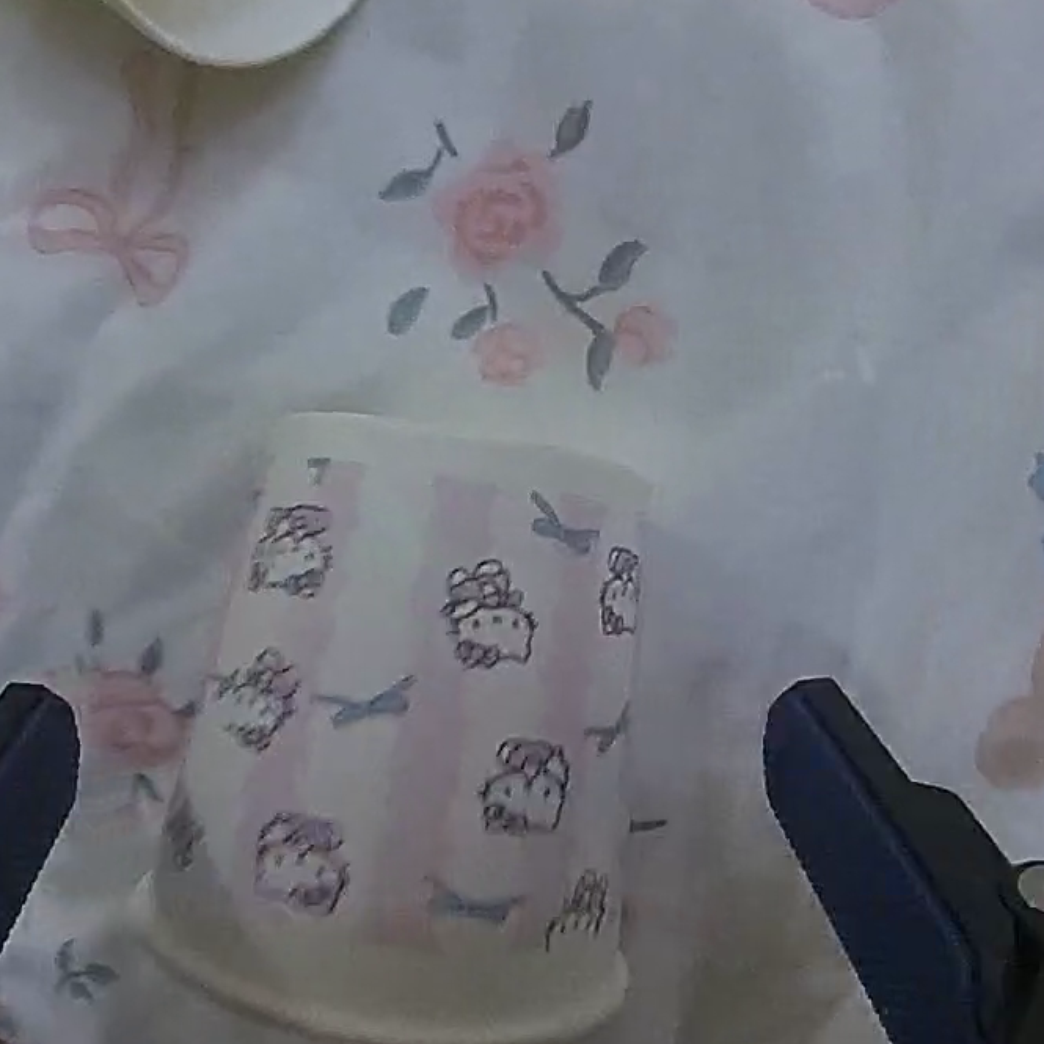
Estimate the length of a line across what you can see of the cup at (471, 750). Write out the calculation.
Real span ≈ 5.9 cm
Opposite edges: (202, 705), (626, 777)
Span in the image = √((626 - 202)² + (777 - 705)²) = 430 px
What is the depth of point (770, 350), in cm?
13.7
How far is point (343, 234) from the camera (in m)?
0.168
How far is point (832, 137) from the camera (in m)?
0.131
